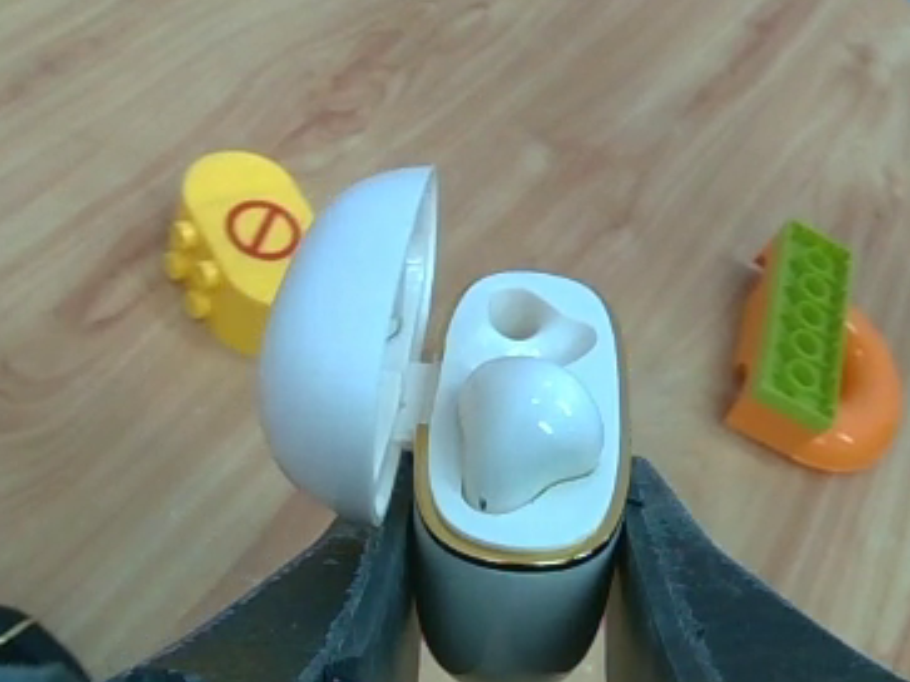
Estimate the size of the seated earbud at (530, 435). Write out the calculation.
Actual size ≈ 1.4 cm
Opposite edges: (525, 358), (535, 498)
Size in pixels = √((535 − 525)² + (498 − 358)²) = 140 px
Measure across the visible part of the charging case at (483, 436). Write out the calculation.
Actual size ≈ 4.8 cm
Opposite edges: (314, 229), (606, 586)
Size in pixels = √((606 − 314)² + (586 − 229)²) = 461 px
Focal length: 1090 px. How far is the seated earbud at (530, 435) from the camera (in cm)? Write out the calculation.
Depth = focal length × actual size ÷ size in pixels = 1090 × 1.4 ÷ 140 = 10.9 cm
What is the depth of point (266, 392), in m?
0.10
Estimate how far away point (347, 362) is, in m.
0.10
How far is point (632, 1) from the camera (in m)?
0.56
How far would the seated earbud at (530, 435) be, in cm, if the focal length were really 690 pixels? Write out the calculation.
Depth = focal length × actual size ÷ size in pixels = 690 × 1.4 ÷ 140 = 6.9 cm
